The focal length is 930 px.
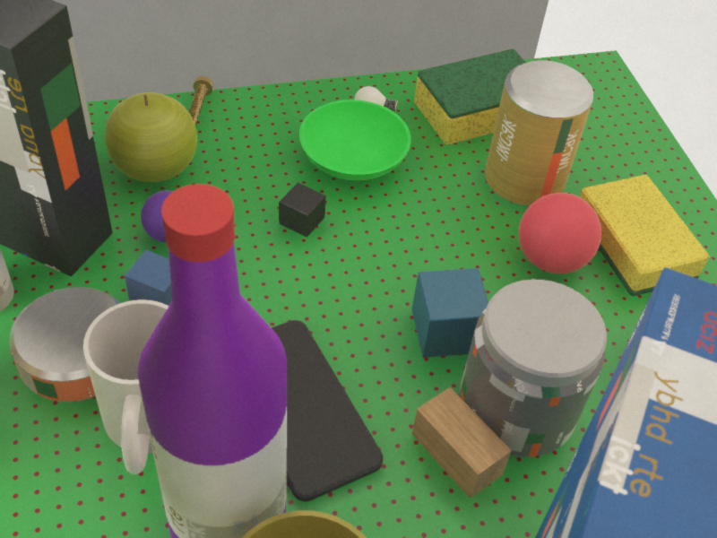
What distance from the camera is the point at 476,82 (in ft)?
2.90

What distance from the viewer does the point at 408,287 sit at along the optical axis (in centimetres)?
76.4

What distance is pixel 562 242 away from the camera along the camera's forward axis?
73.6cm

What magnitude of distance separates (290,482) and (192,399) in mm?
208

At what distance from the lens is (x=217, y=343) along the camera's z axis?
434 mm

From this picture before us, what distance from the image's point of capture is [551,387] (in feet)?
1.97

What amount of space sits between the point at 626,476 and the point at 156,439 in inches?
9.87

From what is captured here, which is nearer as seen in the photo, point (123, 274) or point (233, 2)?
point (123, 274)

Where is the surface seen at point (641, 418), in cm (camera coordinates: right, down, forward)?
(11.0, 5.8, 36.0)

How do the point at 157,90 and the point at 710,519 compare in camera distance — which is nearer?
the point at 710,519

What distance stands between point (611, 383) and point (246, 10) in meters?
0.76

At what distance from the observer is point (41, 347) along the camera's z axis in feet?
2.17

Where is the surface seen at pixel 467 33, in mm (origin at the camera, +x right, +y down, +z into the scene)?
(138, -298, 1180)

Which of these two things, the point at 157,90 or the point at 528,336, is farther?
the point at 157,90

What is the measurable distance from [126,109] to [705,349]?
1.790 ft

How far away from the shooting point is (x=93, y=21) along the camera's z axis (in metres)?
1.04

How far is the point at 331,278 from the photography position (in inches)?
30.10
